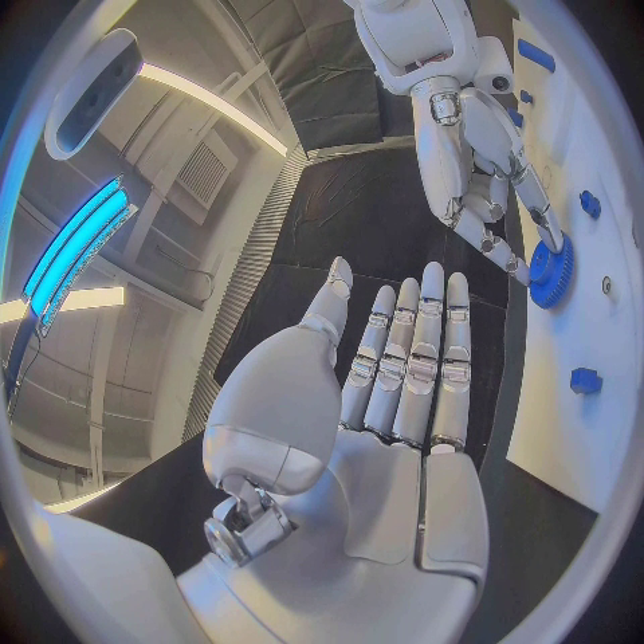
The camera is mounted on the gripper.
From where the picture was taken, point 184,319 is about 1419 mm away.
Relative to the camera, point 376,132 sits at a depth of 863 mm.
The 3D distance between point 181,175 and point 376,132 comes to 1699 mm.
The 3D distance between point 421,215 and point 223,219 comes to 1845 mm.
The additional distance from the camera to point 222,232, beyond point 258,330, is 643 mm.
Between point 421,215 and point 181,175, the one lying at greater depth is point 181,175.
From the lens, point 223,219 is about 1624 mm away.
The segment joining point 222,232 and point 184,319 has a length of 786 mm.
